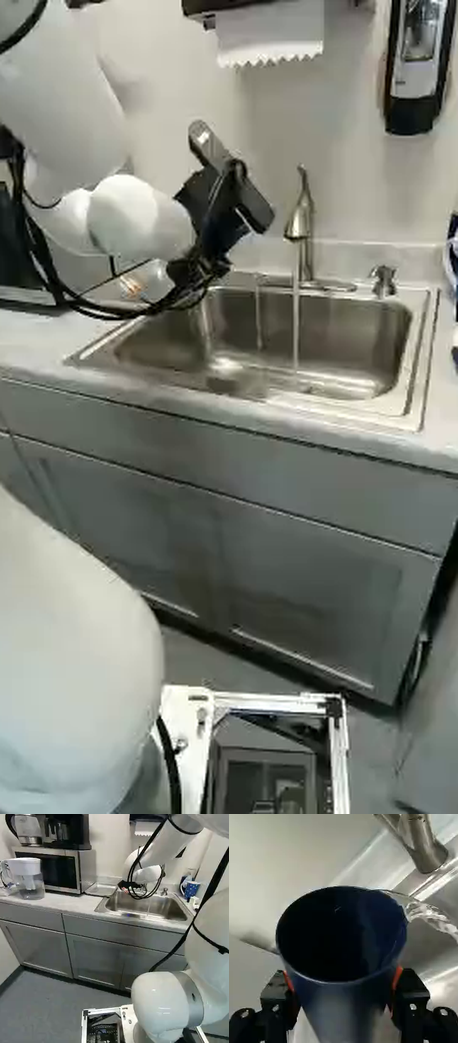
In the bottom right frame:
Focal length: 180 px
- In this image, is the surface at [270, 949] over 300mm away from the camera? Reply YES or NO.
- YES
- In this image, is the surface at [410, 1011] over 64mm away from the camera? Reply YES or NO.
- YES
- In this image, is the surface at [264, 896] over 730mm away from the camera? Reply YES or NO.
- NO
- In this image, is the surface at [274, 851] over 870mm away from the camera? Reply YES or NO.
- NO
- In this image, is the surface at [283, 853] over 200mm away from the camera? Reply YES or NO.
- YES
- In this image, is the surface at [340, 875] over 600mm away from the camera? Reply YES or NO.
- NO
